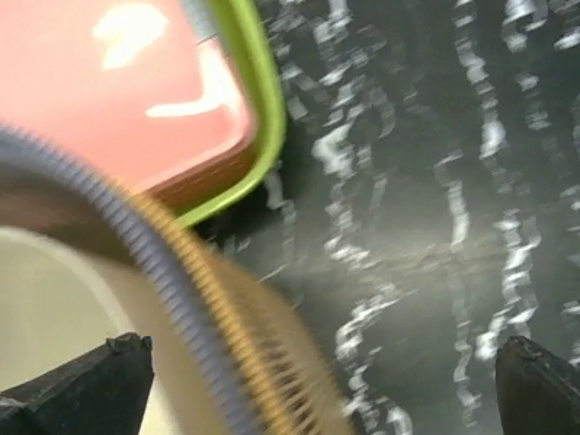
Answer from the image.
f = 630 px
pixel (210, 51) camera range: 40cm
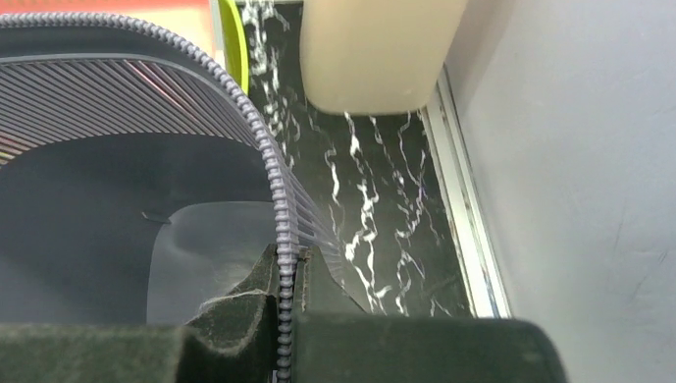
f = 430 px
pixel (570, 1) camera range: 42cm
